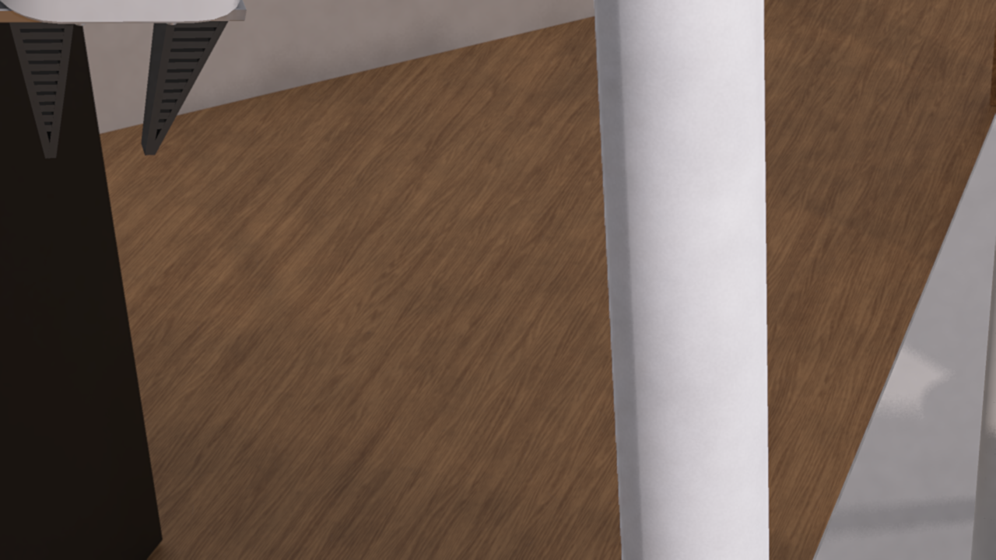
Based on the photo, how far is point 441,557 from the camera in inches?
106.70

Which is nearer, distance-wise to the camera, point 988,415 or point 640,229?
point 640,229

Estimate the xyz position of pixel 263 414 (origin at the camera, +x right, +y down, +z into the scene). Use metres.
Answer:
(-0.312, 0.179, 2.991)

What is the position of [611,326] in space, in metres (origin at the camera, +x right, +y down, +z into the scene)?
(0.035, 0.014, 0.692)

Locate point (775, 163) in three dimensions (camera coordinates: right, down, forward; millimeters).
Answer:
(435, -182, 3523)

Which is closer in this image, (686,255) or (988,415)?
(686,255)

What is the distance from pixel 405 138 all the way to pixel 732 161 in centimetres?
303.1

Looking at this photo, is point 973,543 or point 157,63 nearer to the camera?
point 157,63

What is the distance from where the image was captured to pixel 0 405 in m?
2.359

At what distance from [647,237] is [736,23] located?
0.231 feet

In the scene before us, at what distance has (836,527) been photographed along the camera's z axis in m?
1.269

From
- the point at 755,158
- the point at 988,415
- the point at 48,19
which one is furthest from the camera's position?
the point at 988,415

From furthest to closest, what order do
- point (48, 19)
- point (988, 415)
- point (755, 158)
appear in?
point (988, 415)
point (48, 19)
point (755, 158)

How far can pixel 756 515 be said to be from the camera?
0.711 meters

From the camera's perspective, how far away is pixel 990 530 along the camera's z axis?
1.162 metres

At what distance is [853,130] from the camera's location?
3.608m

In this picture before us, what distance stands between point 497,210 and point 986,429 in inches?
91.45

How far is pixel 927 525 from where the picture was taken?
1.267 m

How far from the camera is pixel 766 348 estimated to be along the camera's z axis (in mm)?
692

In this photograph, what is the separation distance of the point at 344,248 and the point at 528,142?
422mm

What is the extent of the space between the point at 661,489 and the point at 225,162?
2.967 m

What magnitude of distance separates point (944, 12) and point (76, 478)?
80.26 inches

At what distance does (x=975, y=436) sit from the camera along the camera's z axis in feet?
4.389
